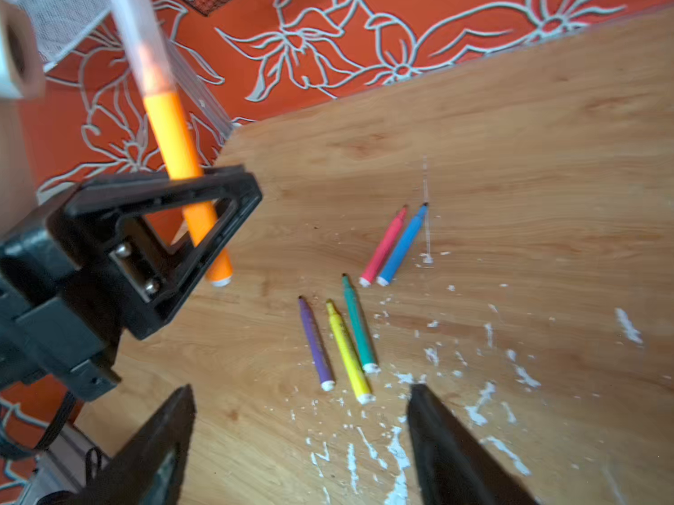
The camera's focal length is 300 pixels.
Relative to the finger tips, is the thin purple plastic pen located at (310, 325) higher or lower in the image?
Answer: Higher.
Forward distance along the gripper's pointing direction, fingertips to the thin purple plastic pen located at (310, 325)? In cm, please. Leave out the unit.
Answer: 23.8
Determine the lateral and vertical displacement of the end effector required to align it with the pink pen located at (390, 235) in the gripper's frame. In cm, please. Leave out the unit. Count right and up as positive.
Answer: (+12.4, -10.3)
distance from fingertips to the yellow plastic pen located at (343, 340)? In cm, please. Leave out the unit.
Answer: 27.9
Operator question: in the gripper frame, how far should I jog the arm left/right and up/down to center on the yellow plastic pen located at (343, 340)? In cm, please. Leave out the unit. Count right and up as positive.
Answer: (+5.3, -18.6)
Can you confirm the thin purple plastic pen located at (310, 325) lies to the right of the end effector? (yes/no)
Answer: Yes.
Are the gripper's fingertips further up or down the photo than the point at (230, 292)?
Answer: Down.
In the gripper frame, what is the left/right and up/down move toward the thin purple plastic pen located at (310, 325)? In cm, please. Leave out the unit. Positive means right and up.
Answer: (+1.5, -19.7)
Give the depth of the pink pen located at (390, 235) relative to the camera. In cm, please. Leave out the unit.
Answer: 40.4
